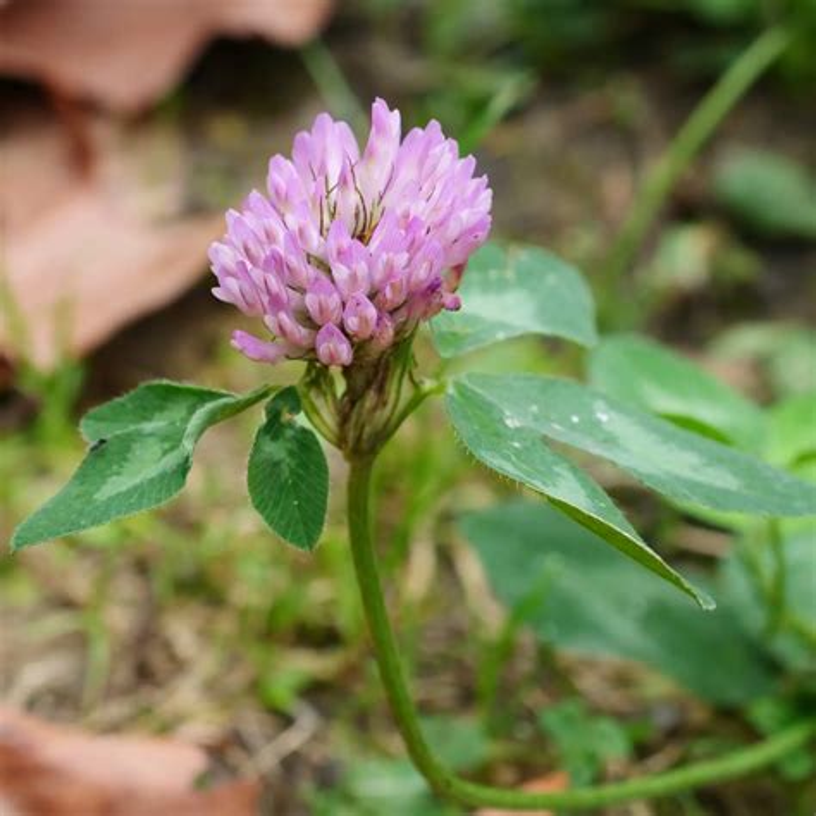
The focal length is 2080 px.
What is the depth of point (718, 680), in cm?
23.6
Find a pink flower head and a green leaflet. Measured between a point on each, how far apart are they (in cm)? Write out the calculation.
Pink flower head: pixel (352, 241), depth ≈ 17.7 cm
Green leaflet: pixel (613, 605), depth ≈ 24.0 cm
Difference across the image ≈ 4.7 cm
Depth difference = 24.0 − 17.7 = 6.3 cm
Distance = √(difference across the image² + depth difference²) = √(4.7² + 6.3²) = 7.9 cm
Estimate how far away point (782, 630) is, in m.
0.239
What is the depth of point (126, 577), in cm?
26.1
